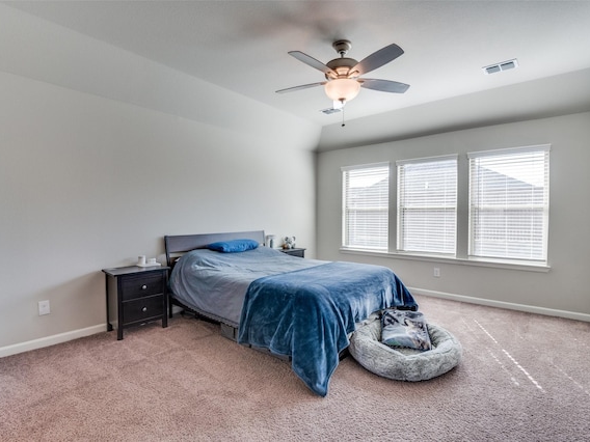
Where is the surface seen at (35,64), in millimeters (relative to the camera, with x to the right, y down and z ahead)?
(-2311, -1395, 2911)

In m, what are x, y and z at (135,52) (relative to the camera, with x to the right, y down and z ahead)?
(-1.51, -1.61, 3.07)

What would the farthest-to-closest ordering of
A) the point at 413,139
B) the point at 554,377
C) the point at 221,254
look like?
the point at 413,139, the point at 221,254, the point at 554,377

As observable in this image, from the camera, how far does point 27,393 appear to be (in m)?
2.30

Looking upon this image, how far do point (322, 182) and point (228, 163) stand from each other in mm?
2127

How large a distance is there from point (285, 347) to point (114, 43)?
303 cm

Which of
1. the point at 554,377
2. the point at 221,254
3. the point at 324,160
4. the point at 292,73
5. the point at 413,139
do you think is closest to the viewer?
the point at 554,377

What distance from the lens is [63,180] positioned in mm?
3225

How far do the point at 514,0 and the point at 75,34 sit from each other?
346 cm

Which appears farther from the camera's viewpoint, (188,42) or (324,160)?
(324,160)

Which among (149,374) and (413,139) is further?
(413,139)

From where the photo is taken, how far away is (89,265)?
3.41 m

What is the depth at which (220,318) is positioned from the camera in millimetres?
3121

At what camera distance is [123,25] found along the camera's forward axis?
8.58 feet

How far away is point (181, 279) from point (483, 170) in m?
4.23

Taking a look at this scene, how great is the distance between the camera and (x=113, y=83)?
3.35m

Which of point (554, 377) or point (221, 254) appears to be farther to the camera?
point (221, 254)

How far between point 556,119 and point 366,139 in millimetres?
2555

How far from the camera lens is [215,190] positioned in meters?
4.56

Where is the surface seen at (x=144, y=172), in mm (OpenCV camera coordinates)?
(-1774, -572, 3823)

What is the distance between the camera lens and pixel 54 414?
206 cm

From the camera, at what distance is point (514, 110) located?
3.92 meters

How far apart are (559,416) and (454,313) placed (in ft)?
6.70
